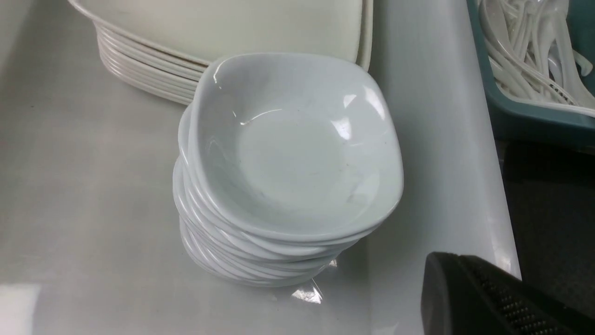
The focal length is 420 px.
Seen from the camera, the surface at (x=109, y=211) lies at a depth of 33.1 cm.
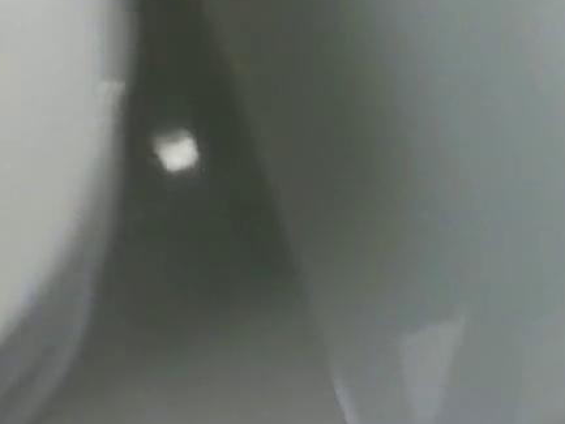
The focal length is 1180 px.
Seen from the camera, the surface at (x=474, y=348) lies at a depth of 21.0 cm.
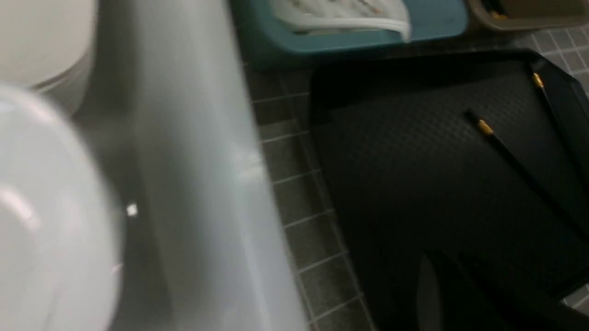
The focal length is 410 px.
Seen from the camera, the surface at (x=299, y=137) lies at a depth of 38.1 cm.
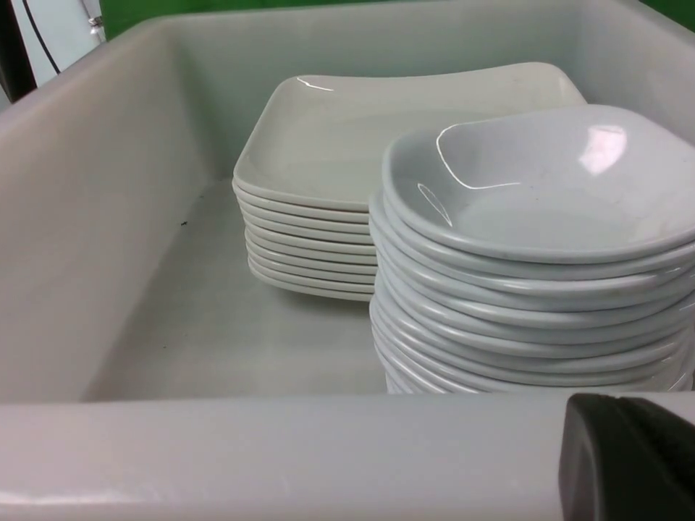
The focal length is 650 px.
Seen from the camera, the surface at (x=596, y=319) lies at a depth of 20.0 cm.
